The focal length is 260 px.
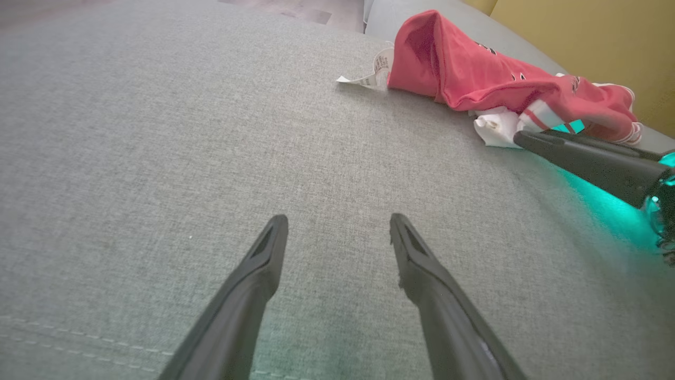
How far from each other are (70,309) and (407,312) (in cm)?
14.0

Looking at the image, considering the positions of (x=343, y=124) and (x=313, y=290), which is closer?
(x=313, y=290)

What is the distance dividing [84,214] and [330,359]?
13.1 cm

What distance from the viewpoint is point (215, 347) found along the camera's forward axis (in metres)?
0.056

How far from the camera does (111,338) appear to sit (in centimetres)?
9.4

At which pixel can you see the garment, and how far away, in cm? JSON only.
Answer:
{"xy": [474, 68], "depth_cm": 19.8}

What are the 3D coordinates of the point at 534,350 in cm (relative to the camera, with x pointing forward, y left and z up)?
(11.9, -9.5, -7.2)

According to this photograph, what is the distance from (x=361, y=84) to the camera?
0.766ft

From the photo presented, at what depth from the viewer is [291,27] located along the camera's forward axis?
0.318 meters

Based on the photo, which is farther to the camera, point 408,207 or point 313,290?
point 408,207

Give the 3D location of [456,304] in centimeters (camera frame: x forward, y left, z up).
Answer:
(6.8, -3.2, -2.7)

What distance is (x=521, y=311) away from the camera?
0.129 m

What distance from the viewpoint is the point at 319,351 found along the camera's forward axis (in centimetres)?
10.5

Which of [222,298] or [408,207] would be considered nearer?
[222,298]

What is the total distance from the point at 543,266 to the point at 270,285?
15.7 cm

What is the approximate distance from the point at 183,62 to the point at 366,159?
0.173 metres

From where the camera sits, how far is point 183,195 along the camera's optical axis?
0.438 feet

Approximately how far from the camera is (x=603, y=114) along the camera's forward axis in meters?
0.162
